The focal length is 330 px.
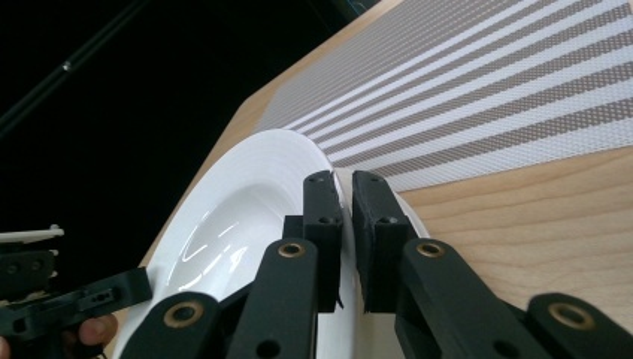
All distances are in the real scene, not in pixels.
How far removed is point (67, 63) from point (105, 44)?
14.4 centimetres

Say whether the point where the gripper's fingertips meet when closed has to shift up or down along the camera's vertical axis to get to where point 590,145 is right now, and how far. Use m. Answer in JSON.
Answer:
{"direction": "up", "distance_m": 0.021}

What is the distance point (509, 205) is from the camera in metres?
0.149

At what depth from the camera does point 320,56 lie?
0.524 m

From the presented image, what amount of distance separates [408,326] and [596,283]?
0.280ft

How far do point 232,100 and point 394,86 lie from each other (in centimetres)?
128.6

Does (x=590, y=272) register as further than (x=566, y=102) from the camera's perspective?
No

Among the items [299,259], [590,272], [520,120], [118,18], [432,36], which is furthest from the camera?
[118,18]

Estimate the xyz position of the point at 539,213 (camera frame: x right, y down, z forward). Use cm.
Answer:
(9.5, 1.4, 13.7)

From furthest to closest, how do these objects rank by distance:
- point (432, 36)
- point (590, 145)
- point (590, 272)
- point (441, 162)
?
point (432, 36), point (441, 162), point (590, 145), point (590, 272)

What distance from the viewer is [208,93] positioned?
4.566ft

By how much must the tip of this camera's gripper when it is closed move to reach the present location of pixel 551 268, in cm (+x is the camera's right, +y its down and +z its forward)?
(8.1, 2.7, 1.0)

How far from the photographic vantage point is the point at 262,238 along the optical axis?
0.204 metres

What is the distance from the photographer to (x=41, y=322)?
0.197 meters

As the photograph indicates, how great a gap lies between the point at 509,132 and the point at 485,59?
0.250 ft

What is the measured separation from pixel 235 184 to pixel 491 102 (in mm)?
167

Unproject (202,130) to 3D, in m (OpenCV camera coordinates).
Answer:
(-0.477, -0.202, 1.362)

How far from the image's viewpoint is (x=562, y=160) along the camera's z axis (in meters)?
0.143

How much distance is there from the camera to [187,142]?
131.8cm

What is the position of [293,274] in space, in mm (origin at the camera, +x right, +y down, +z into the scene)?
(-4, 19, 63)

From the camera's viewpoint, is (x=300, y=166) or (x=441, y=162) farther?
(x=441, y=162)

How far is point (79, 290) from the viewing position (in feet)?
0.707

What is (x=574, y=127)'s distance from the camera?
0.484 feet

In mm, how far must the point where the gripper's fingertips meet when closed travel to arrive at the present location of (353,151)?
165

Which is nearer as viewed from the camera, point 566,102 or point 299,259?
point 299,259

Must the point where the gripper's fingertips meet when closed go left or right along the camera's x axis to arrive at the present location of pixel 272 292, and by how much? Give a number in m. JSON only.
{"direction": "left", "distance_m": 0.017}

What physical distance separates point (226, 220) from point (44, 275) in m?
0.170
